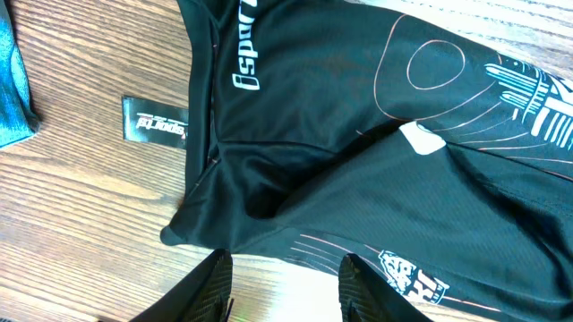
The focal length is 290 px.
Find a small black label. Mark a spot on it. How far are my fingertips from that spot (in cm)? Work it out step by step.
Where the fingertips would meet: at (284, 264), depth: about 9.5 cm
Small black label: at (156, 121), depth: about 19.0 cm
Ahead = object depth - fingertip depth = 19.0 - 9.5 = 9.5 cm
Right of the fingertips: about -8.5 cm
Down from the fingertips: about -6.0 cm
Total distance = sqrt(ahead^2 + right^2 + down^2) = sqrt(9.5^2 + (-8.5)^2 + (-6.0)^2) = 14.1 cm
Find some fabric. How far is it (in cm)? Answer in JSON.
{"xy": [380, 139], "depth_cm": 16.6}
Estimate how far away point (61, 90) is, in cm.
18.8
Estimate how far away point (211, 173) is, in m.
0.20
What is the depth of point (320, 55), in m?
0.15
